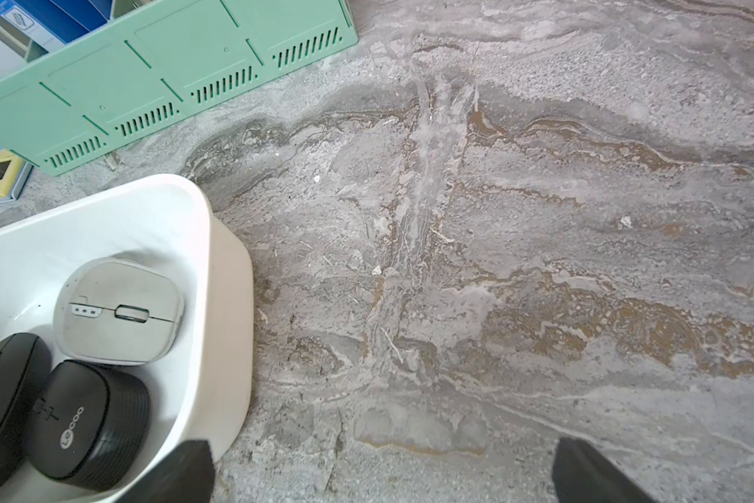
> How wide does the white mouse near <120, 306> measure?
0.078 m
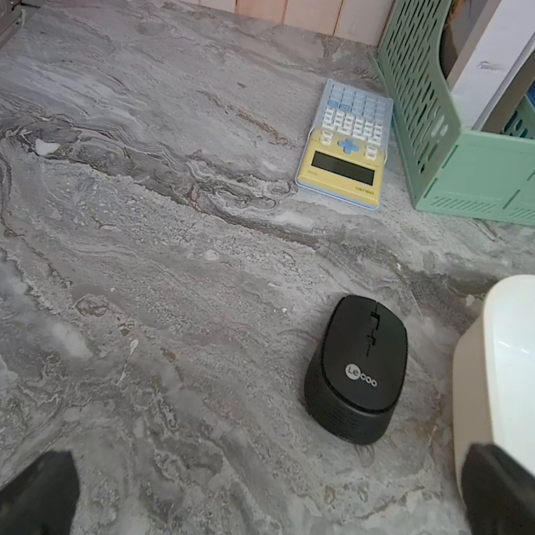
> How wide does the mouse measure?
0.055 m
